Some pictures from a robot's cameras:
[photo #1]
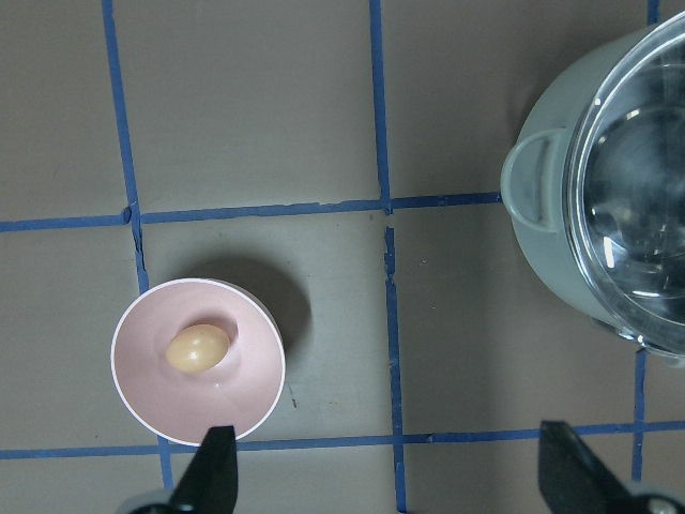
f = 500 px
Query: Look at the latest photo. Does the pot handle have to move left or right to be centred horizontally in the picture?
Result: Left
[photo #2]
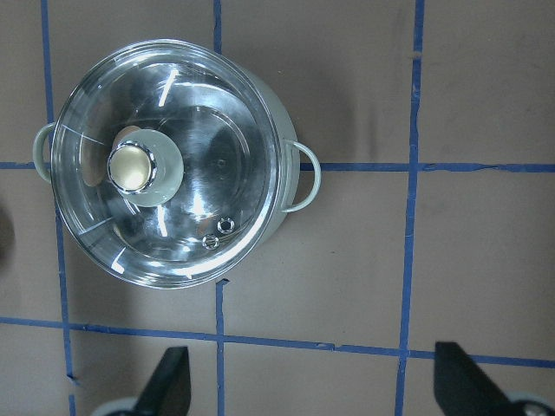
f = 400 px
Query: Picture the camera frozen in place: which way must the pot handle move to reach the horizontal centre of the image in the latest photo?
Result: Right
